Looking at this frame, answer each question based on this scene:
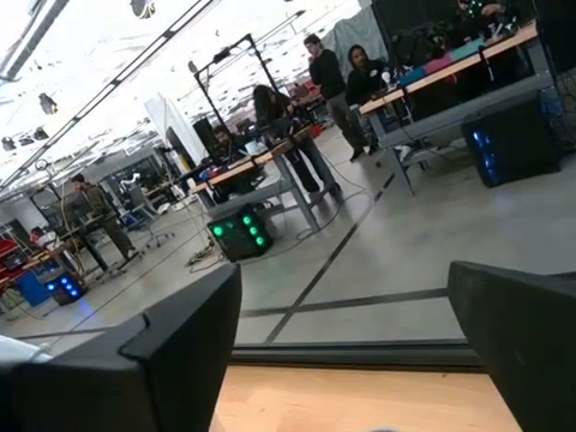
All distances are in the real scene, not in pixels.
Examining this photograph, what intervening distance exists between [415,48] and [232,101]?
2198 millimetres

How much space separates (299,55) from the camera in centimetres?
469.3

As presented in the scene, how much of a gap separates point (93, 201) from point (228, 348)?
17.798 ft

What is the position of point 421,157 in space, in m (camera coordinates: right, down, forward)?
(1.143, -0.496, 3.258)

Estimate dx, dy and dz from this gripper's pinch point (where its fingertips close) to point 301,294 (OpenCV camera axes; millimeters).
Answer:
(77, 502, 2481)

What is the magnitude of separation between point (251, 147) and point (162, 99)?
4.858 feet

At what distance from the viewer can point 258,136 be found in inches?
142.10

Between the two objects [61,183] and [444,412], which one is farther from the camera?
[61,183]

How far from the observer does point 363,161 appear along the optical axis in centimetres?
484.9

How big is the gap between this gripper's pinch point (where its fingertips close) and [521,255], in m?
2.056

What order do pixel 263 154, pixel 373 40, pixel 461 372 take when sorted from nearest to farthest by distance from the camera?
1. pixel 461 372
2. pixel 263 154
3. pixel 373 40

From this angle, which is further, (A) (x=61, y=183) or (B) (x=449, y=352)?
(A) (x=61, y=183)

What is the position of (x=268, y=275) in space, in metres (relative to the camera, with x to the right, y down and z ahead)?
(-0.158, 0.488, 3.230)

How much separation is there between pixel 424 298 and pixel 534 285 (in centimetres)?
197.7

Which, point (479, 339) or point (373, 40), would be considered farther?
point (373, 40)

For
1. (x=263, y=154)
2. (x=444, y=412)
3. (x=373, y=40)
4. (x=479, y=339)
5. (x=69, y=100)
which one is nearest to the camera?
(x=479, y=339)

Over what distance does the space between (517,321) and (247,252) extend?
146.95 inches

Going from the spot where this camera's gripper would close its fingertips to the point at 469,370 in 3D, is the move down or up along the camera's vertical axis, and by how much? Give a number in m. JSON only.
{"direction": "down", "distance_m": 0.109}

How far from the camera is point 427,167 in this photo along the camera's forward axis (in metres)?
3.644

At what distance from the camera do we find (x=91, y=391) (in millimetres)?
48

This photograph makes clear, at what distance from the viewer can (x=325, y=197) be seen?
4233 millimetres

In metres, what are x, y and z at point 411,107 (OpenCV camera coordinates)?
(0.924, -0.814, 2.867)

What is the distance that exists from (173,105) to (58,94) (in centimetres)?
138.9

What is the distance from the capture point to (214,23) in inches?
186.14

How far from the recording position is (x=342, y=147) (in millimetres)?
5203

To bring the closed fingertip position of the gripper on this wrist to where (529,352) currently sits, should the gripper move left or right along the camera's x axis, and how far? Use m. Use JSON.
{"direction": "right", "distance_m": 0.029}

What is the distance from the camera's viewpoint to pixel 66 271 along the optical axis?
16.663 ft
